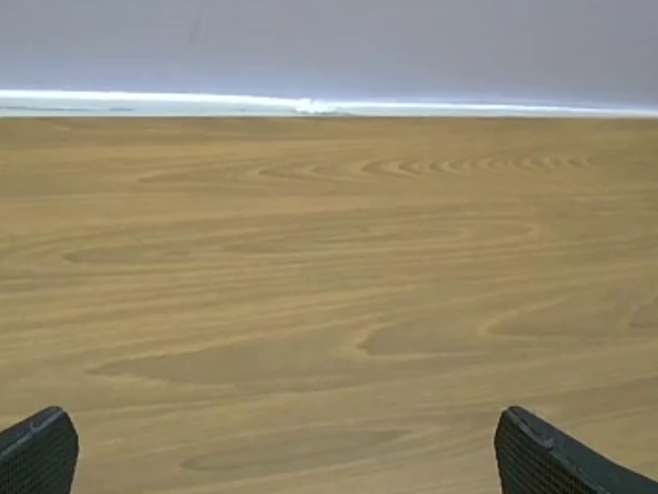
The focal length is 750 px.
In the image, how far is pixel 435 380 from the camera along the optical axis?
1.772 ft

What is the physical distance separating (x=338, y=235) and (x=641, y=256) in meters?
0.285

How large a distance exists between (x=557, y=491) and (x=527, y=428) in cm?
1.9

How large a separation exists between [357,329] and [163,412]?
6.22 inches

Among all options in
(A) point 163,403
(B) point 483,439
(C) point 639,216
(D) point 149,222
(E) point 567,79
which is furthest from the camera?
(E) point 567,79

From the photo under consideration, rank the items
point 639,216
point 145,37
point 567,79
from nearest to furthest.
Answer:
point 145,37 → point 639,216 → point 567,79

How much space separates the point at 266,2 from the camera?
2.014 feet

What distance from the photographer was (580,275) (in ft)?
2.118

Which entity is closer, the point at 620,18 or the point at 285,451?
the point at 285,451

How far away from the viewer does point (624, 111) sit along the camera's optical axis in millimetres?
812

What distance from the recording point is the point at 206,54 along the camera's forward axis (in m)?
0.637

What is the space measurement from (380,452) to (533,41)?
0.424 m

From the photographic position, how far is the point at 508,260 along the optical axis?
0.634 m

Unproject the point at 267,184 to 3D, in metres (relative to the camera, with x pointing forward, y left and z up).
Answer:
(0.619, 0.050, 0.050)

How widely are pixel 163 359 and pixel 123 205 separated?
0.136 metres

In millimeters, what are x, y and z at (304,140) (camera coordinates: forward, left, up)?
(662, 22, 91)

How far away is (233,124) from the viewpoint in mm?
651

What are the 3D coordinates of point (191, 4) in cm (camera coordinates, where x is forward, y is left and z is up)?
(59.9, 10.7, 18.6)

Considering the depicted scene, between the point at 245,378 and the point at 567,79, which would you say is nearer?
the point at 245,378

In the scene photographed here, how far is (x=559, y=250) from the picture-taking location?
65.7 centimetres

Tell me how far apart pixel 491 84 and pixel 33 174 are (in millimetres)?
432

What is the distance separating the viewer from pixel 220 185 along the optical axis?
60.4cm

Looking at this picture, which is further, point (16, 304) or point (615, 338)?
point (615, 338)
